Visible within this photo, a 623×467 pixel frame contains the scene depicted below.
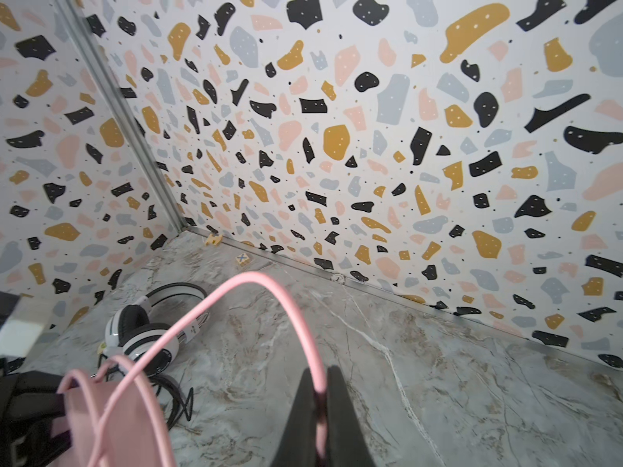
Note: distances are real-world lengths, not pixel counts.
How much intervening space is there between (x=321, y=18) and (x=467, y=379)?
2.024 ft

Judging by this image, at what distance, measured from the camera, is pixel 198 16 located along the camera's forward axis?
18.21 inches

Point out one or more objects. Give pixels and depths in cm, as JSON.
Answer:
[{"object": "white headset", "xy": [145, 332], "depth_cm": 50.2}]

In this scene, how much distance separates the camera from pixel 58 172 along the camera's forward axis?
62.4 cm

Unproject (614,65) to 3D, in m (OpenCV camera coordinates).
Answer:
(0.332, -0.172, 0.272)

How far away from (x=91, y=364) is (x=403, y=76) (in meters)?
0.788

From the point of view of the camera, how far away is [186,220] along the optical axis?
2.976ft

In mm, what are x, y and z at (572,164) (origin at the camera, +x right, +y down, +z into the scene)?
(351, -87, 338)

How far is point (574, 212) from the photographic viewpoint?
0.367m

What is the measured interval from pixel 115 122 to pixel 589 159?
0.957 meters

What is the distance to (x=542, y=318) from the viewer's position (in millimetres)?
488

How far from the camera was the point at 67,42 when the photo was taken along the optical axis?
1.916 ft

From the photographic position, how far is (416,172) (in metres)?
0.445

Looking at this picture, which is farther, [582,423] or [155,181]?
[155,181]

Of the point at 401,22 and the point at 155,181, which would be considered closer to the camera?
the point at 401,22

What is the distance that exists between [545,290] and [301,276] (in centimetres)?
50.4

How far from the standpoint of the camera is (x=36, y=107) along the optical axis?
0.571 m

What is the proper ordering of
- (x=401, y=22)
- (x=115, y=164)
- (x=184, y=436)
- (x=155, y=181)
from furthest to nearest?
(x=155, y=181)
(x=115, y=164)
(x=184, y=436)
(x=401, y=22)
